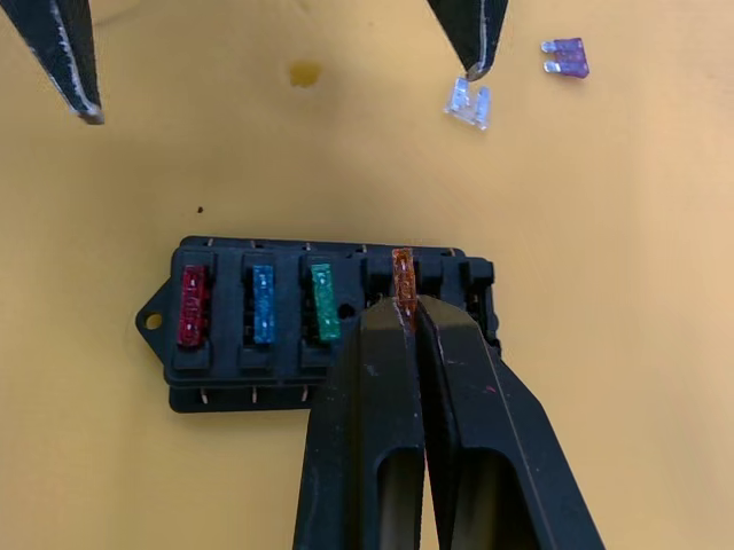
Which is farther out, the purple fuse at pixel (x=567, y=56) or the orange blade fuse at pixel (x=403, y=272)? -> the purple fuse
